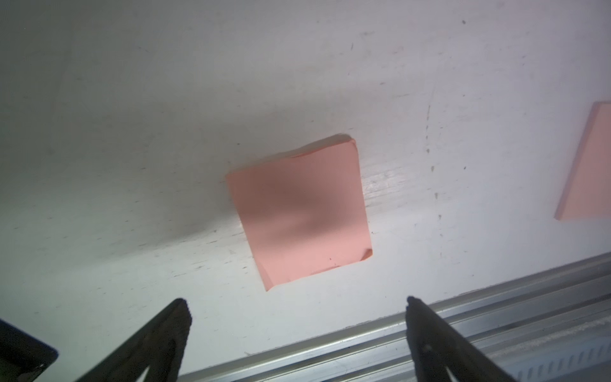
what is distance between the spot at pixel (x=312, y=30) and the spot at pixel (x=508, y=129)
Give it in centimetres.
13.3 centimetres
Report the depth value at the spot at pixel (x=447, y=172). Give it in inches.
5.4 inches
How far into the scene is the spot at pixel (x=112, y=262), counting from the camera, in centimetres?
13.3 centimetres
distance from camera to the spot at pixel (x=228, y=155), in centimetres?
12.1 centimetres
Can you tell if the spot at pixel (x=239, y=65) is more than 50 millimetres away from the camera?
yes
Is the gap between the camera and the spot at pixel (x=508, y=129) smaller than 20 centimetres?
yes
